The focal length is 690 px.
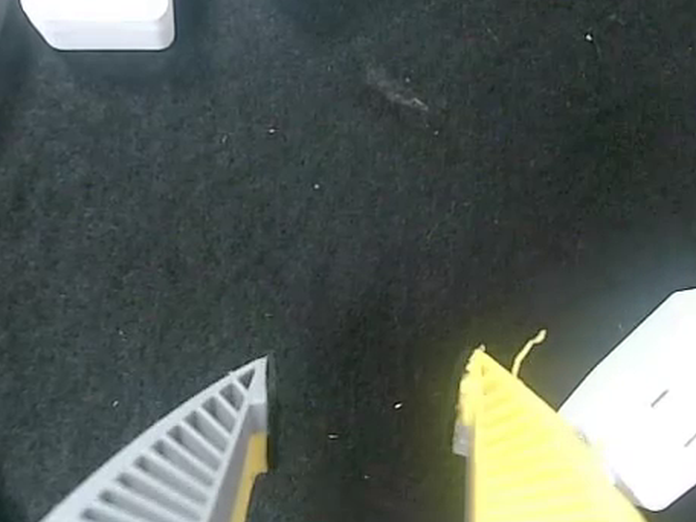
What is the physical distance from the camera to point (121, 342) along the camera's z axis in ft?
0.529

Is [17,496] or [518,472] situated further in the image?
[17,496]

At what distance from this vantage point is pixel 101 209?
167mm

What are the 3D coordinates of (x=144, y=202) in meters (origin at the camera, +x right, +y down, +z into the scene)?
(-0.049, -0.014, 0.168)

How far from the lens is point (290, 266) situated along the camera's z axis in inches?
6.68

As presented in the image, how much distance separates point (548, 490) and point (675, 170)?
0.126 metres

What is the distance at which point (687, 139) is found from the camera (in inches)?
7.45

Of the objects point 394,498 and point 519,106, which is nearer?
point 394,498

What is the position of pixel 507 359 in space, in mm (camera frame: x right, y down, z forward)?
(40, 25, 172)

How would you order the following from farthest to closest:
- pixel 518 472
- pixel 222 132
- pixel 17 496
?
pixel 222 132 → pixel 17 496 → pixel 518 472

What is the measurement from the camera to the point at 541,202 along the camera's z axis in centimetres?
18.1

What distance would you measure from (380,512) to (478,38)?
12.4cm

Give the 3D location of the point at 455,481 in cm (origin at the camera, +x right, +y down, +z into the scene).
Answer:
(2.6, 5.3, 16.5)

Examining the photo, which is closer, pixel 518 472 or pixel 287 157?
pixel 518 472

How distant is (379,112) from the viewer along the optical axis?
0.590 feet

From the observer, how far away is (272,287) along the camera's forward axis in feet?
0.552

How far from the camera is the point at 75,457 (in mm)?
155

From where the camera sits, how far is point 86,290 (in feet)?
0.533

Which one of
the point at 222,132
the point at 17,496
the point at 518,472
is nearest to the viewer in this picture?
the point at 518,472

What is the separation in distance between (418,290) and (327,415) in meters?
0.038

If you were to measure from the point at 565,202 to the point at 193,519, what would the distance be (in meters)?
0.131

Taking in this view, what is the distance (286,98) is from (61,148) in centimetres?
5.6

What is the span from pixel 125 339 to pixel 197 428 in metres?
0.060
